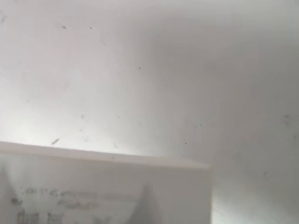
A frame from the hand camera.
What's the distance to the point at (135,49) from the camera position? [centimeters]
24.7 centimeters
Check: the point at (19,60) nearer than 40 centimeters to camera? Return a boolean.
true
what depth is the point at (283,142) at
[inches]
8.0 inches
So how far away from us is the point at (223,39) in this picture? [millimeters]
230 millimeters
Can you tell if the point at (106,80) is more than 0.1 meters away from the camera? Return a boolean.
true
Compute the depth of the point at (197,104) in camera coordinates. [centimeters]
22.2 centimeters
